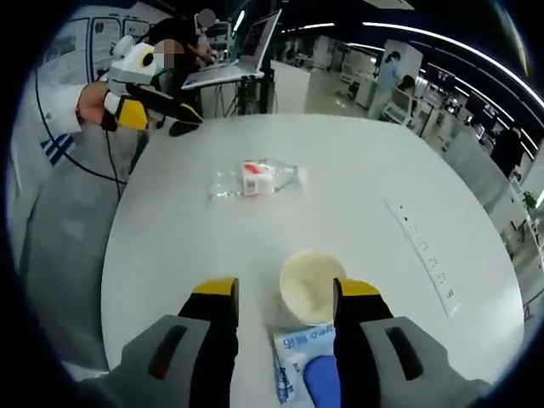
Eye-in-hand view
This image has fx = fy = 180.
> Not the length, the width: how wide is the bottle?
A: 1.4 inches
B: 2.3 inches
B
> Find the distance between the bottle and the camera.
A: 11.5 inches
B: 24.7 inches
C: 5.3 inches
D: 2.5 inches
A
